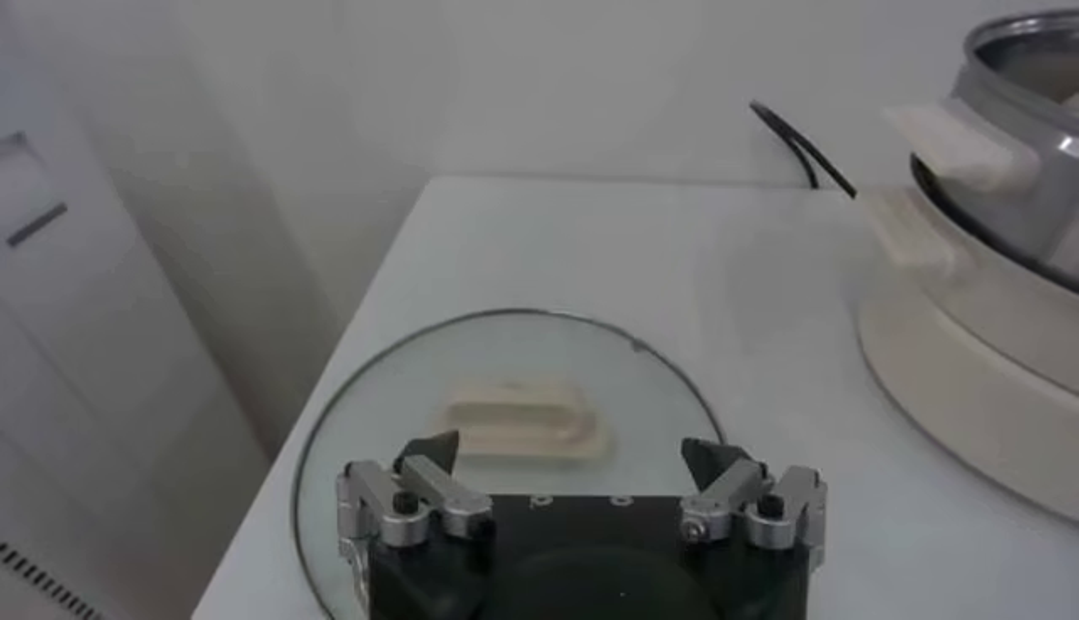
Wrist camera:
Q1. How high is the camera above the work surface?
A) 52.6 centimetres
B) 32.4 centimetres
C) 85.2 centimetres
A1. B) 32.4 centimetres

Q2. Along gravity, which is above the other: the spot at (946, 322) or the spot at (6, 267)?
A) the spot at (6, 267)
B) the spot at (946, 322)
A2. B) the spot at (946, 322)

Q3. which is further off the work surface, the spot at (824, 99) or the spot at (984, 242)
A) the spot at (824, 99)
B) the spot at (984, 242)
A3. B) the spot at (984, 242)

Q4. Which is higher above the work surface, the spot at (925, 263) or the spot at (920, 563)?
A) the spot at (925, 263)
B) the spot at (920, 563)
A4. A) the spot at (925, 263)

